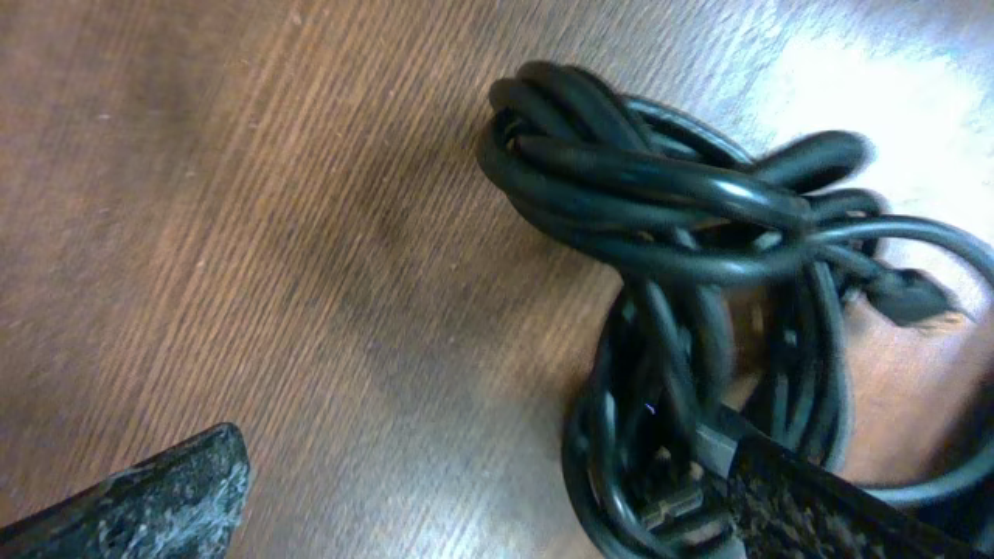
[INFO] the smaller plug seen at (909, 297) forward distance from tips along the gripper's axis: 5.2 centimeters
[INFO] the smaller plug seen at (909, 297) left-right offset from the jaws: right 11.5 centimeters
